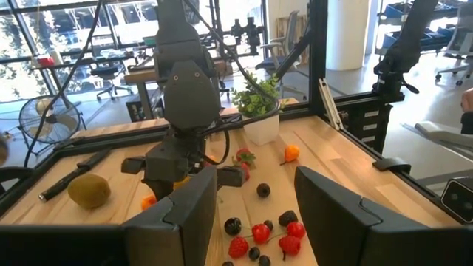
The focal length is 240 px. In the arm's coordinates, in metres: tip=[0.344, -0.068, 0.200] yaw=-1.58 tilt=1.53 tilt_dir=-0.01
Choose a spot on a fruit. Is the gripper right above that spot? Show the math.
Fruit: at (239, 247)
Where the gripper would land: below the image
Offset right in the image ≈ -0.031 m
Offset up in the image ≈ 0.134 m
Image right, in the arm's axes = (cos(yaw), sin(yaw)) = (cos(-1.58), sin(-1.58)) = (-0.009, -1.000)
Image up, in the arm's axes = (-sin(yaw), cos(yaw)) = (1.000, -0.009)
Move = offset right × image right + offset up × image up = -0.031 × (-0.009, -1.000) + 0.134 × (1.000, -0.009) = (0.134, 0.030) m
Goal = tip + move = (0.344, -0.068) + (0.134, 0.030) = (0.478, -0.038) m
Length of the move = √(0.134² + 0.030²) = 0.137 m
Lined up (within 0.02 m)? 0.137 ≥ 0.02, so no
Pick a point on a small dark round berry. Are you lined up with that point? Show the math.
Small dark round berry: at (263, 189)
Where the gripper would land: below the image
Offset right in the image ≈ 0.011 m
Offset up in the image ≈ 0.244 m
Image right, in the arm's axes = (cos(yaw), sin(yaw)) = (cos(-1.58), sin(-1.58)) = (-0.009, -1.000)
Image up, in the arm's axes = (-sin(yaw), cos(yaw)) = (1.000, -0.009)
Move = offset right × image right + offset up × image up = 0.011 × (-0.009, -1.000) + 0.244 × (1.000, -0.009) = (0.244, -0.013) m
Goal = tip + move = (0.344, -0.068) + (0.244, -0.013) = (0.588, -0.081) m
Length of the move = √(0.244² + (-0.013)²) = 0.244 m
Lined up (within 0.02 m)? 0.244 ≥ 0.02, so no
